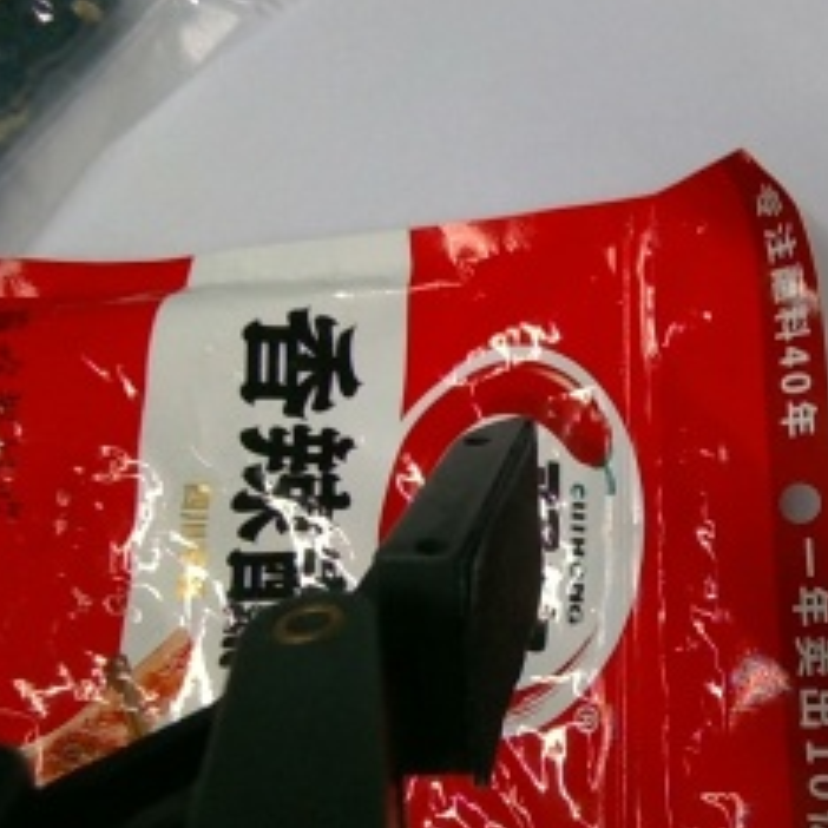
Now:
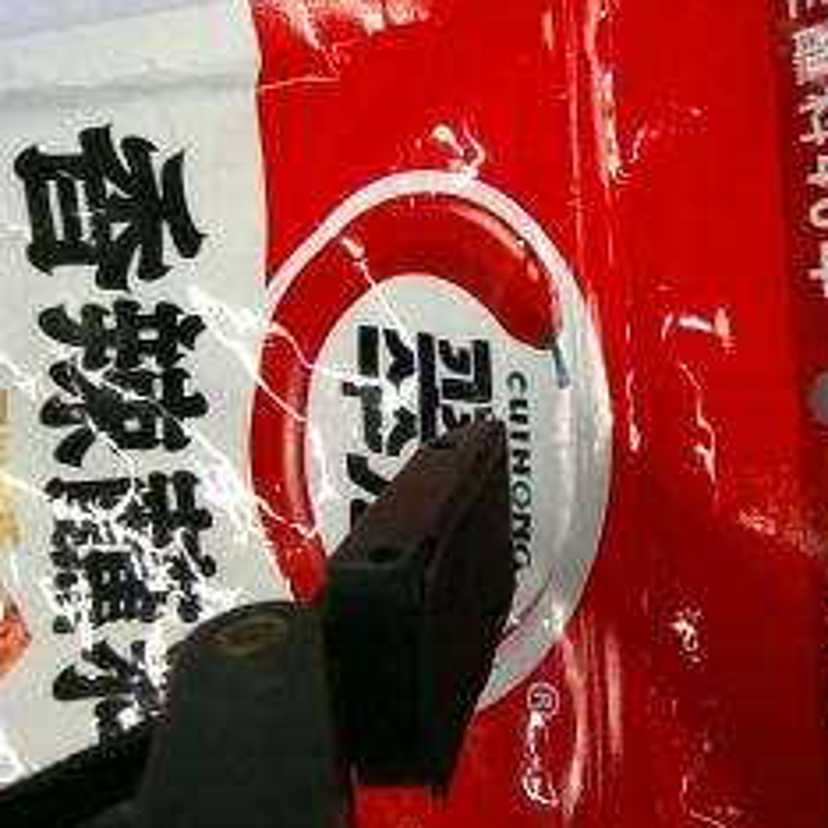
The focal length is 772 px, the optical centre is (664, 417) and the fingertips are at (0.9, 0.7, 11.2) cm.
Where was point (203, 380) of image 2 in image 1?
[350, 483]
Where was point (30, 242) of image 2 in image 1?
[243, 383]
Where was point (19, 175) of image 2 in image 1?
[244, 338]
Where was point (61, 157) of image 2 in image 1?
[274, 327]
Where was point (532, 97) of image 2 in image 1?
[598, 301]
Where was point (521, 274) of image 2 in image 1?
[585, 416]
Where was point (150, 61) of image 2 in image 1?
[336, 267]
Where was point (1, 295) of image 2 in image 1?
[218, 418]
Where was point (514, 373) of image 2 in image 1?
[576, 484]
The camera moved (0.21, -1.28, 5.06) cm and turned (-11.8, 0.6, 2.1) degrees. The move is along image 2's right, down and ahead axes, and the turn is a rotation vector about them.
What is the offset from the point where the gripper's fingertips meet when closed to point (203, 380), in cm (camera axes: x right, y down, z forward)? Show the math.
Same point in image 1: (350, 483)
Lens distortion: small
Corrected for the turn = (350, 483) rotated by (11.8, -0.6, -2.1) degrees = (340, 335)
Shift in x = 340 - 203 = 137 px
Pixels from centre = 340 - 664 = -324 px
Depth = (focal length · move right - pixels from centre · move ahead) / shift = (772 · 0.21 - (-324) · 5.06) / 137 = (162.12 - (-1639.44)) / 137 = 1801.56 / 137 = 13.2 cm
Right of the camera = (x - centre x) · depth / focal length = (203 - 664) · 13.2 / 772 = -7.9 cm
Down from the camera = (y - centre y) · depth / focal length = (380 - 417) · 13.2 / 772 = -0.6 cm
From the fingertips = (right, down, depth) - fingertips = (-7.9, -0.6, 13.2) - (0.9, 0.7, 11.2) = (-8.8, -1.3, 2.0) cm
If I closed now, would that point be between the fingertips? no
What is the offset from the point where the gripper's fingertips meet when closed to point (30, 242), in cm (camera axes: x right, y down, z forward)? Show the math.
Same point in image 1: (243, 383)
Lens distortion: small
Corrected for the turn = (243, 383) rotated by (11.8, -0.6, -2.1) degrees = (216, 236)
Shift in x = 216 - 30 = 186 px
Pixels from centre = 216 - 664 = -448 px
Depth = (focal length · move right - pixels from centre · move ahead) / shift = (772 · 0.21 - (-448) · 5.06) / 186 = (162.12 - (-2266.88)) / 186 = 2429 / 186 = 13.1 cm
Right of the camera = (x - centre x) · depth / focal length = (30 - 664) · 13.1 / 772 = -10.8 cm
Down from the camera = (y - centre y) · depth / focal length = (242 - 417) · 13.1 / 772 = -3.0 cm
From the fingertips = (right, down, depth) - fingertips = (-10.8, -3.0, 13.1) - (0.9, 0.7, 11.2) = (-11.7, -3.7, 1.9) cm
If I closed now, would that point be between the fingertips? no
